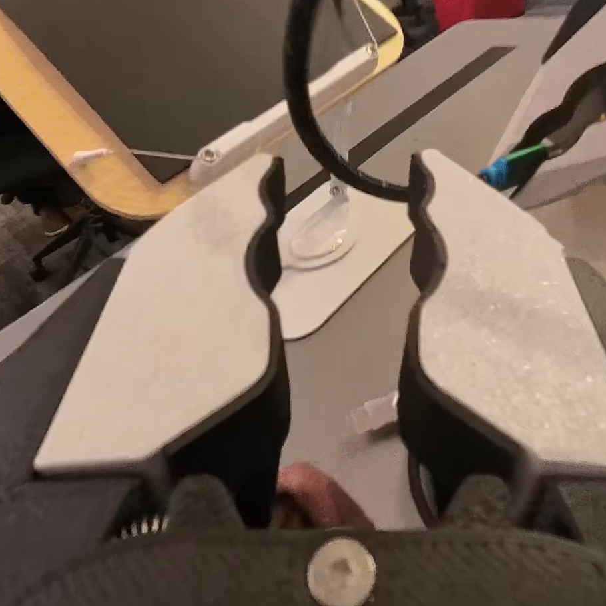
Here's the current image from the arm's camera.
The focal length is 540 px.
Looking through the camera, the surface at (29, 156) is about 1708 millimetres away.
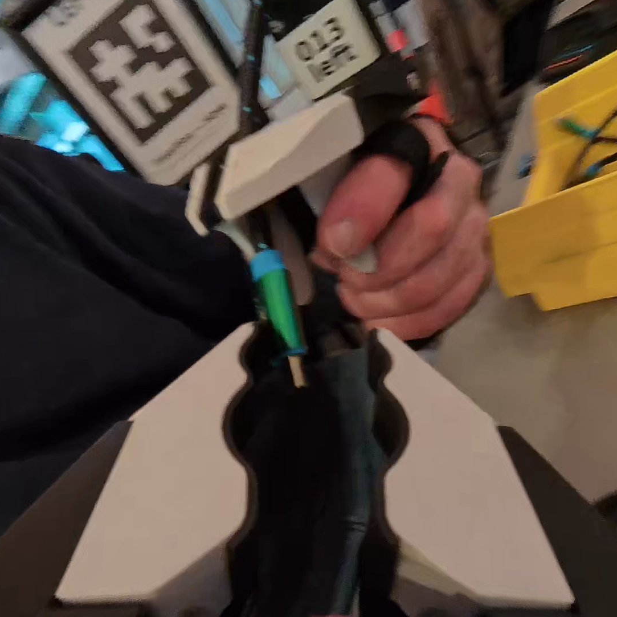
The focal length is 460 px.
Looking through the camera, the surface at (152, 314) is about 373 millimetres away.
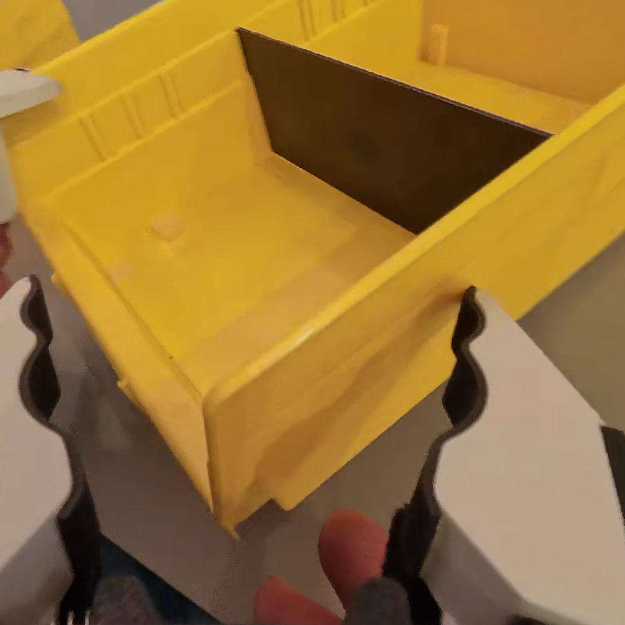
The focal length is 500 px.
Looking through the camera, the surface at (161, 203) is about 292 millimetres away.
